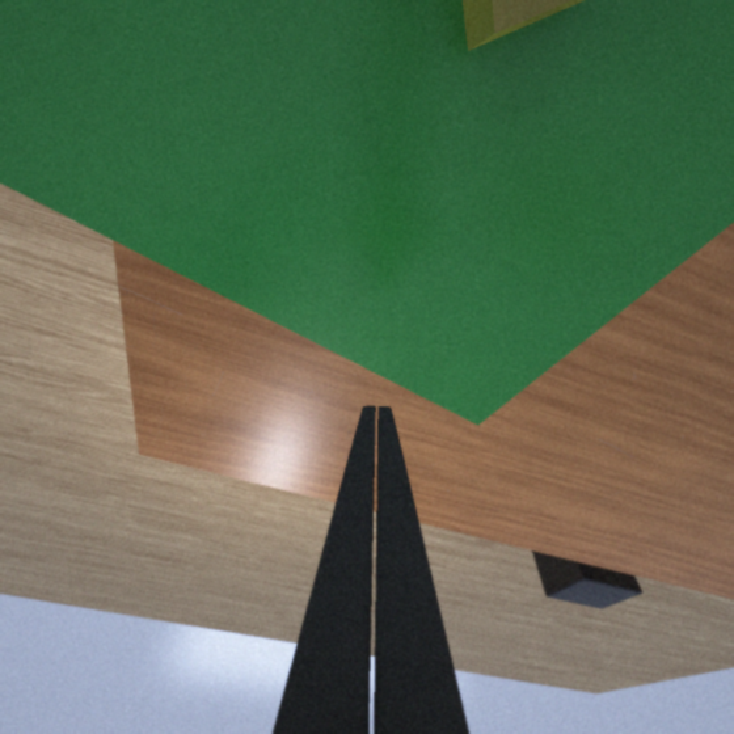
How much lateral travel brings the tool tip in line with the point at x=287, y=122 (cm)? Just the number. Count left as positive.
+4.3
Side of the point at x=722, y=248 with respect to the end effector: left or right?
right
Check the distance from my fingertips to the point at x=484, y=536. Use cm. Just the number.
30.9
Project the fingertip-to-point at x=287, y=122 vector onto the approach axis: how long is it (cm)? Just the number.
7.1
